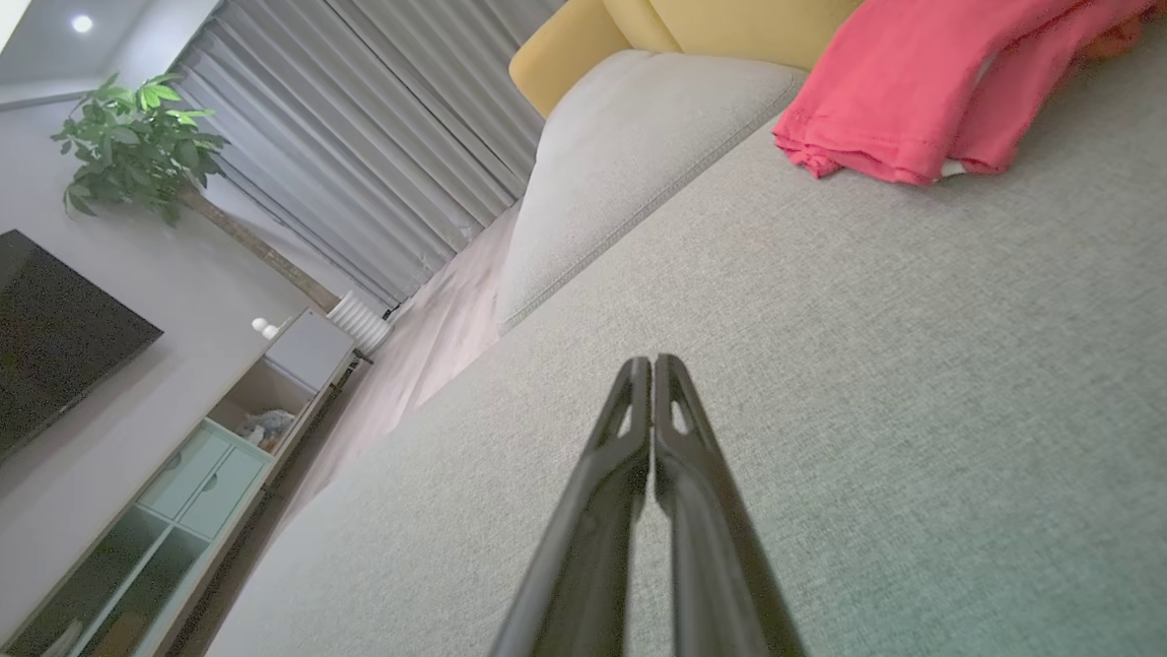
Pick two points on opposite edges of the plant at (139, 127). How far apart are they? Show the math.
True span ≈ 63.7 cm
Endpoints: (131, 203), (145, 82)
Span in pixels = √((145 − 131)² + (203 − 82)²) = 122 px
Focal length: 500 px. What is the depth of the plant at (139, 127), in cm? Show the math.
Depth = focal length × true span / span in pixels = 500 × 63.7 / 122 = 261.1 cm
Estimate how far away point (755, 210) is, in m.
0.312
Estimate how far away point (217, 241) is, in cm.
294.0
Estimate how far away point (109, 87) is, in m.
2.438
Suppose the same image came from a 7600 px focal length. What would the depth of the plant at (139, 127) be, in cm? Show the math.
Depth = focal length × true span / span in pixels = 7600 × 63.7 / 122 = 3968.2 cm
